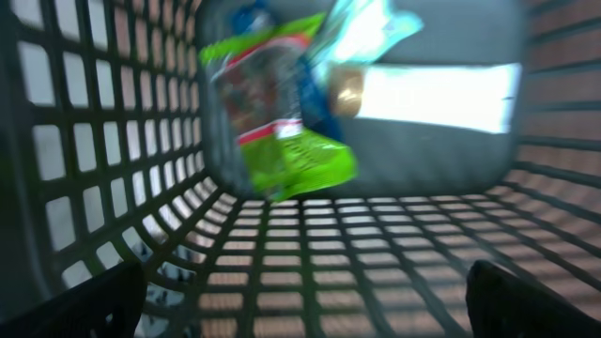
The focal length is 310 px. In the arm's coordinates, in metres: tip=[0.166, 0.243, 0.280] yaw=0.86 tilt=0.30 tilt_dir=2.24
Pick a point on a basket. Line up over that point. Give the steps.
Basket: pixel (339, 263)
Where the gripper would land: (288, 170)
Gap right in the picture ≈ 0.036 m
Gap up in the picture ≈ -0.056 m
Picture right, in the arm's axes = (cos(yaw), sin(yaw)) = (cos(0.86), sin(0.86)) = (0.652, 0.758)
Picture up, in the arm's axes = (-sin(yaw), cos(yaw)) = (-0.758, 0.652)
Move = gap right × picture right + gap up × picture up = 0.036 × (0.652, 0.758) + (-0.056) × (-0.758, 0.652) = (0.066, -0.009) m
Goal = tip + move = (0.166, 0.243) + (0.066, -0.009) = (0.232, 0.234) m
Length of the move = √(0.066² + (-0.009)²) = 0.067 m
Lined up to begin with (within 0.02 m)? 0.067 ≥ 0.02, so no
